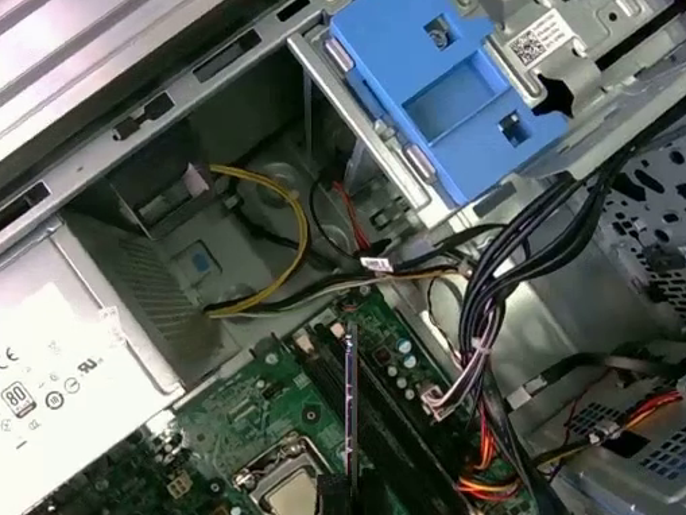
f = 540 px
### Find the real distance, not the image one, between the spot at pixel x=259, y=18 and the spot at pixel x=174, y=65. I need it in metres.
~0.034 metres

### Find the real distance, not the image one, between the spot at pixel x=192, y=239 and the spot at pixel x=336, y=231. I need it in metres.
~0.093 metres

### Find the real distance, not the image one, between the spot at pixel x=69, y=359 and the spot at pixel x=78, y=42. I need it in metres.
~0.110 metres

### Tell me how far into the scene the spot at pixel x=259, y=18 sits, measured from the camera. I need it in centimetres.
Somewhere near 19.1 centimetres.

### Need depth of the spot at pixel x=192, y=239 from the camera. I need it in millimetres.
I'd say 342 millimetres.

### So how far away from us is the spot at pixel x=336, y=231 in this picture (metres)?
The depth is 0.349 metres.

